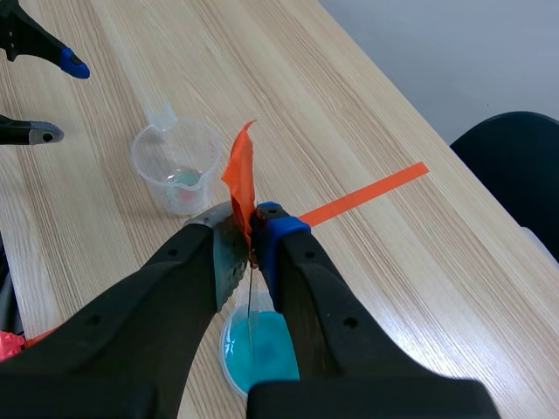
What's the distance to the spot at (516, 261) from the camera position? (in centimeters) 45.7
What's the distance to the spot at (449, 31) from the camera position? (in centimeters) 86.7
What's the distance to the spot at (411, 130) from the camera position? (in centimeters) 54.2
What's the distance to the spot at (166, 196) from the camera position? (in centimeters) 37.4
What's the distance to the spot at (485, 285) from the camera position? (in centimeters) 43.5
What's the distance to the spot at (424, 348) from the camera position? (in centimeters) 38.8
